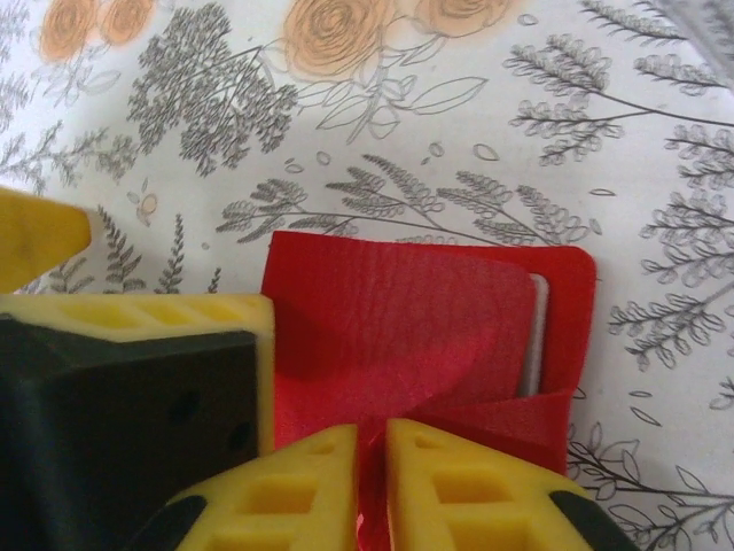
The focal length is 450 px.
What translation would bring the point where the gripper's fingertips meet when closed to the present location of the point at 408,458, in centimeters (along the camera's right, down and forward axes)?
(0.5, -0.5, -1.9)

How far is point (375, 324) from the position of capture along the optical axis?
106 millimetres

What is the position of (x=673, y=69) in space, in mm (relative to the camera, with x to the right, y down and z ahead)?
(68, -46, 99)

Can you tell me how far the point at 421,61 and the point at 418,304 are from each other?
2.79 inches

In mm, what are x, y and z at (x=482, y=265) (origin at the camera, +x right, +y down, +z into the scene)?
(25, -2, 100)

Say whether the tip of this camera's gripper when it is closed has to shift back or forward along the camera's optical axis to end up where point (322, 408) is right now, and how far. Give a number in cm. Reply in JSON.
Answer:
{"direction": "forward", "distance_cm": 1.8}

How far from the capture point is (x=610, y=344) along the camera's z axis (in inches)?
3.76

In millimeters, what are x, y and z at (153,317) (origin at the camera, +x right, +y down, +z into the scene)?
(-38, 7, 78)

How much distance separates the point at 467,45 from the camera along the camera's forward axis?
121 millimetres

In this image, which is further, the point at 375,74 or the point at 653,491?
the point at 375,74

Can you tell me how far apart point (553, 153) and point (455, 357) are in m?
0.054

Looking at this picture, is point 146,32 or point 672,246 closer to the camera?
point 672,246

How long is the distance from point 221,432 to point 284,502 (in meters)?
0.016

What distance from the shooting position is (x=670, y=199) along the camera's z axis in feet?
0.314

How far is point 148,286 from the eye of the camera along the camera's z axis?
0.507 ft

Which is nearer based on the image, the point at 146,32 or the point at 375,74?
the point at 375,74

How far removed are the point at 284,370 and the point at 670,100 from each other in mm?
111

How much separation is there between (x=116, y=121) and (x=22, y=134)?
65 millimetres

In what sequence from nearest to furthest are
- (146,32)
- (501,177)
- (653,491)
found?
(653,491) → (501,177) → (146,32)

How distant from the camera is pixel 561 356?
0.315ft

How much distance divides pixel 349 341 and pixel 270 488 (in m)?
0.043

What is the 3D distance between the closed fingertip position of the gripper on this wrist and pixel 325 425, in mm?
21

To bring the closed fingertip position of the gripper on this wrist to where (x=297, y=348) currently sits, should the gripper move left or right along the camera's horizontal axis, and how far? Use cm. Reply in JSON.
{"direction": "left", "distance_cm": 2.0}

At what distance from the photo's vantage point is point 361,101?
0.432 ft

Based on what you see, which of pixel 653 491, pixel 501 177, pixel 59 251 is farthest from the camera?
pixel 59 251

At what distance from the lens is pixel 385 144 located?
126 mm

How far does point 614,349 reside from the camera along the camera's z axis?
0.095m
